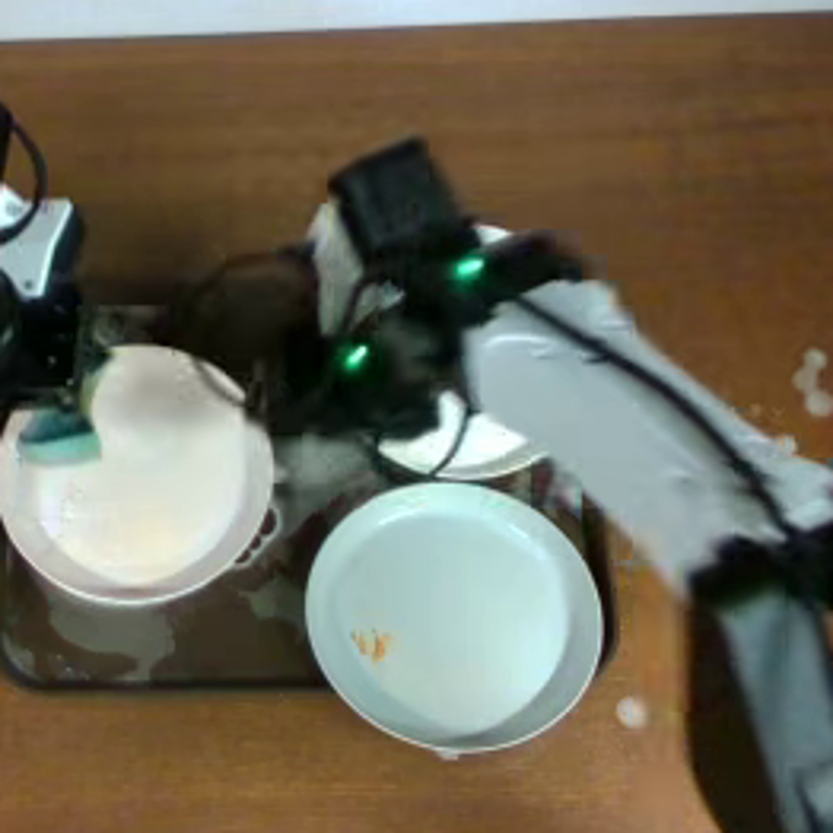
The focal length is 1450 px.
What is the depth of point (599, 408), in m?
0.575
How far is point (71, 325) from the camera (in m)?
0.815
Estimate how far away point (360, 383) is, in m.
0.785
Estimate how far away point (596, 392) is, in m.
0.582
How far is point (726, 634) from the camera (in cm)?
48.0
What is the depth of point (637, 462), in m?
0.552
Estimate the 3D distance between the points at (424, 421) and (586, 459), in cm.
25.0
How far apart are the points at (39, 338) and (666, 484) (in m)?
0.397
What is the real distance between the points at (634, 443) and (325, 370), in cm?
27.8
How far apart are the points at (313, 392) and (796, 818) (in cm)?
38.0
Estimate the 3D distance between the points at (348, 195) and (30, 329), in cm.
19.4
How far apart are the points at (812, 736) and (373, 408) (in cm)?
34.7
